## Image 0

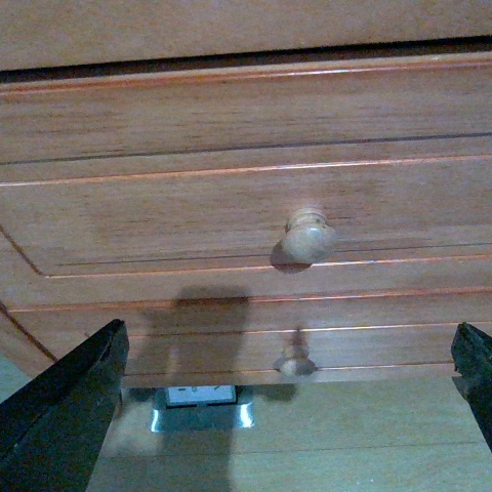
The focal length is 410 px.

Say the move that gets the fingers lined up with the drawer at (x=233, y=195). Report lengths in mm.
left by 17 mm, up by 4 mm
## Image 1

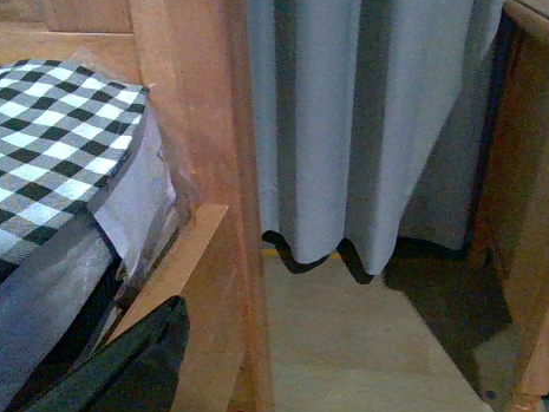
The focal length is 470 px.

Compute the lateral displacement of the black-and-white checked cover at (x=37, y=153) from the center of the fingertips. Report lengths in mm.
left by 163 mm
